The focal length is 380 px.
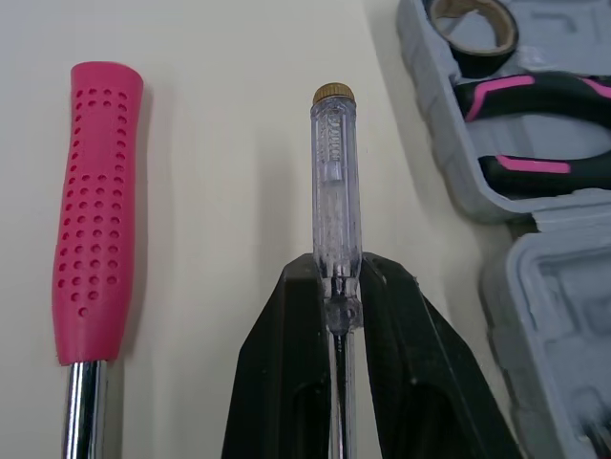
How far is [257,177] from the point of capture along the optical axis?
144 millimetres

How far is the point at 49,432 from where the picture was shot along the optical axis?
4.02 inches

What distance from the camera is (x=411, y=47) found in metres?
0.17

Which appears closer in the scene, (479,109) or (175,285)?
(175,285)

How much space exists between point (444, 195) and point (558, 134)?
66 millimetres

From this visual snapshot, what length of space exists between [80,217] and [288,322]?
8.7 cm

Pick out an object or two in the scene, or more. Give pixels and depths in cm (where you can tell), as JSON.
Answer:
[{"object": "pink-handled hammer", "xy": [95, 200], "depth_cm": 11.9}, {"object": "clear screwdriver", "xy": [334, 172]}]

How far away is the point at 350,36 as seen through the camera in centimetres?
17.8

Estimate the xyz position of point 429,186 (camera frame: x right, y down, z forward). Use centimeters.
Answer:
(4.8, -1.7, 14.9)

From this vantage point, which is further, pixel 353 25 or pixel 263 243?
pixel 353 25

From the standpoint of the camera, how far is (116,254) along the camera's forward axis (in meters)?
0.12

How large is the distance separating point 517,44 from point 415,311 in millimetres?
170

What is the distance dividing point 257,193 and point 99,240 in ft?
0.18

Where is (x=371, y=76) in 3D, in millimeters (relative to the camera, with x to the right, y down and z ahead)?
(29, -70, 170)

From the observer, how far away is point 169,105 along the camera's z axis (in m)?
0.15

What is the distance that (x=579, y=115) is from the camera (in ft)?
0.54

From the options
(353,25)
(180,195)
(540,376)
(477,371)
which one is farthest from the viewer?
(353,25)

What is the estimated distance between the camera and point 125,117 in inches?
5.21
